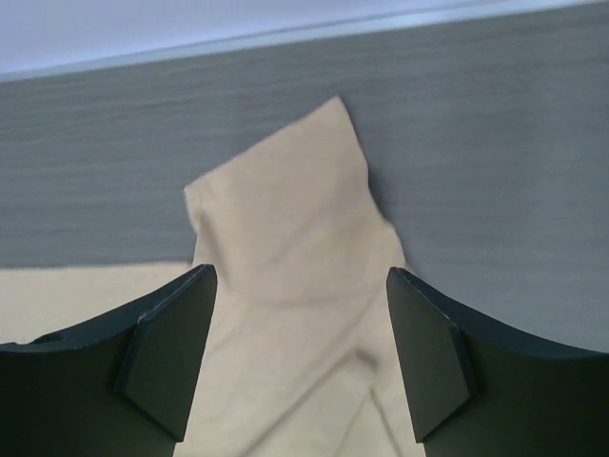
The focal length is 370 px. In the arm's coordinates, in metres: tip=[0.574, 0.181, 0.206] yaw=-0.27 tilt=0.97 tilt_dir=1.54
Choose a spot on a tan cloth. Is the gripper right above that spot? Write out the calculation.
Tan cloth: at (301, 380)
Going straight down, the gripper lands at: (373, 261)
Gap right in the picture ≈ -0.068 m
Gap up in the picture ≈ -0.111 m
Picture right, in the arm's axes = (cos(yaw), sin(yaw)) = (cos(-0.27), sin(-0.27)) = (0.964, -0.267)
Picture up, in the arm's axes = (-sin(yaw), cos(yaw)) = (0.267, 0.964)
Move = gap right · picture right + gap up · picture up = -0.068 · (0.964, -0.267) + (-0.111) · (0.267, 0.964) = (-0.095, -0.089) m
Target = tip + move = (0.574, 0.181) + (-0.095, -0.089) = (0.479, 0.092) m
Distance to move = √((-0.095)² + (-0.089)²) = 0.130 m
Lined up (within 0.02 m)? 0.130 ≥ 0.02, so no
